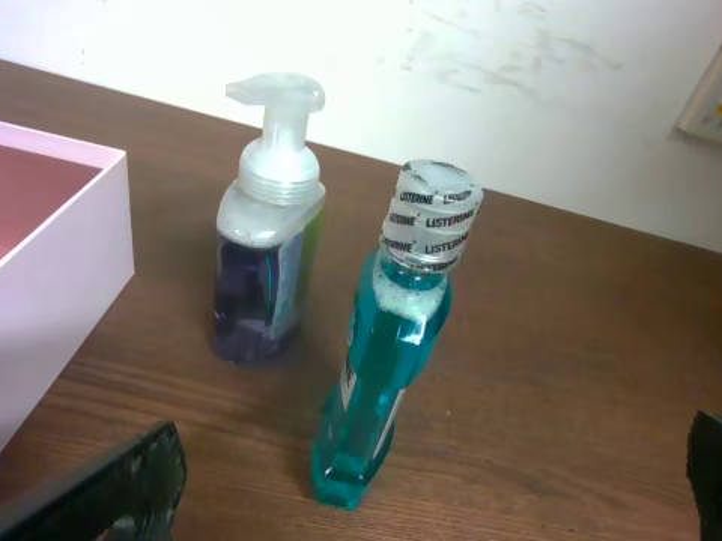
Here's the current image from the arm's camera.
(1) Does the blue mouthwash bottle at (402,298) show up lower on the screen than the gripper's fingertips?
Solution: No.
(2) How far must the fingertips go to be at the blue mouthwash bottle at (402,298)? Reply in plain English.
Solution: The fingertips are 0.094 m from the blue mouthwash bottle at (402,298).
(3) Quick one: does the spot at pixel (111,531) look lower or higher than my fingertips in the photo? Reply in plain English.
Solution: The spot at pixel (111,531) is lower in the photo.
